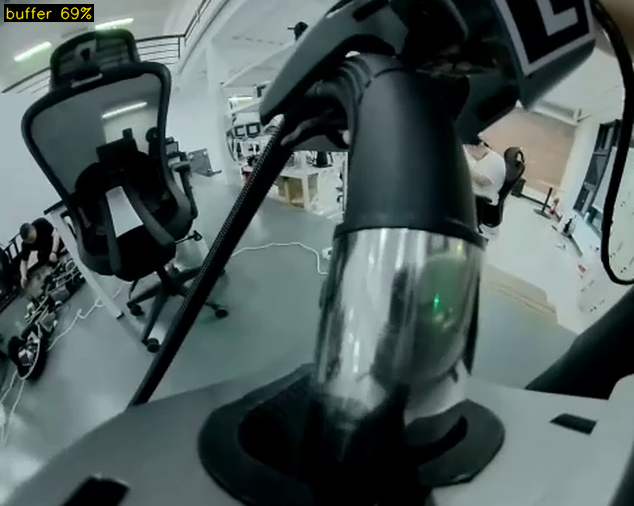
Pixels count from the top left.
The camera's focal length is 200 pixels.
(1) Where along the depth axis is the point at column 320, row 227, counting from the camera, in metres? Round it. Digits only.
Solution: 1.78
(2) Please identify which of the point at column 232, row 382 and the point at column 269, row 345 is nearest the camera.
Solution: point at column 232, row 382
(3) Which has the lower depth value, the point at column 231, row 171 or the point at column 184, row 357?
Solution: point at column 184, row 357
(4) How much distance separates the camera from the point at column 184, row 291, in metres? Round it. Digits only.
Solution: 1.01
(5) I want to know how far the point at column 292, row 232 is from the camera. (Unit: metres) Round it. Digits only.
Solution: 1.73
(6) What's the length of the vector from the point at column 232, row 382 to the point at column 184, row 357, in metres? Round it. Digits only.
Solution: 0.31
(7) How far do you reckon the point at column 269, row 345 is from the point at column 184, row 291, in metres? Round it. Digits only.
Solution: 0.58
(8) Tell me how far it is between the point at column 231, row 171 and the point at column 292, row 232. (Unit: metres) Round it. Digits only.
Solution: 2.34
